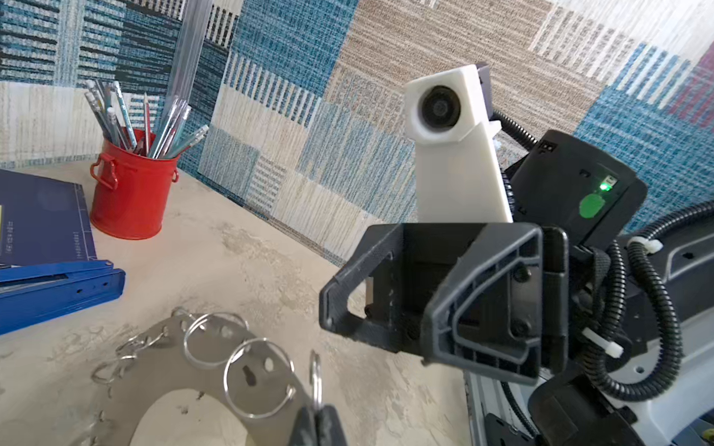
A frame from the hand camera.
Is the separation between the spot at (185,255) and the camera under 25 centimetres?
No
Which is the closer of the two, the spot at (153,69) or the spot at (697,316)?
The spot at (697,316)
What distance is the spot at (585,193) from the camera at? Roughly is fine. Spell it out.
Twenty-three centimetres
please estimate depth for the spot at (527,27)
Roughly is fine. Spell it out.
Fifty-six centimetres
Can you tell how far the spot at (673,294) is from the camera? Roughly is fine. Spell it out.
Twenty-eight centimetres
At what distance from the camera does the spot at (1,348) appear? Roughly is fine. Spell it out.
Twenty-five centimetres
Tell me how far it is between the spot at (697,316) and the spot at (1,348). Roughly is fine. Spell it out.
Fifty-five centimetres
